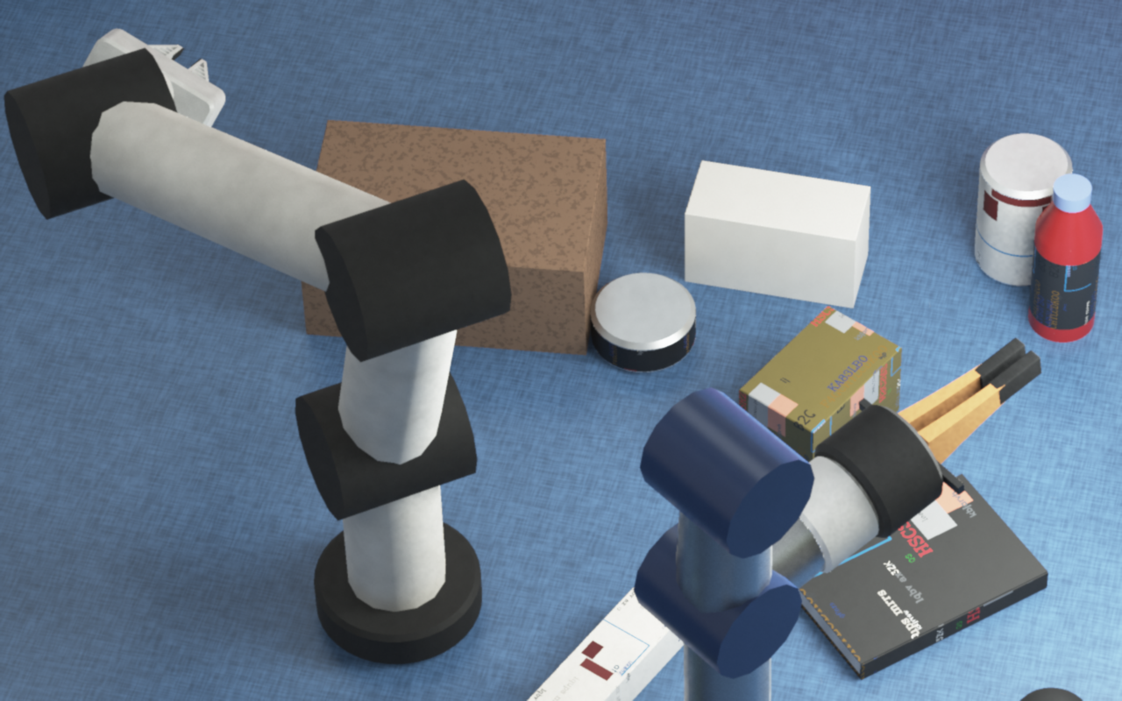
Q1. What is the true 3D distance from the box at [777, 234] to the book at [922, 583] in metres?
A1. Approx. 0.3 metres

Q2. Camera distance of the book at [922, 583] in metres?
A2. Approx. 3.4 metres

Q3. Estimate the distance from the camera to the can at [1014, 202]. I need it in metres.
A3. Approx. 3.5 metres

Q4. What distance separates the box at [777, 234] from the camera in metres?
A4. Approx. 3.6 metres

Q5. I'm checking: the spot at pixel [923, 637] further than 6 metres from the camera?
A5. No

Q6. So how far is the can at [1014, 202] from the spot at pixel [263, 325] in metres?
A6. Approx. 0.6 metres

Q7. Please give distance of the spot at pixel [736, 174] from the spot at pixel [638, 614]. I need it in metres.
A7. Approx. 0.4 metres

Q8. Tell me how far into the scene the spot at pixel [736, 174] sits, measured from the camera. I need it in metres.
A8. Approx. 3.6 metres

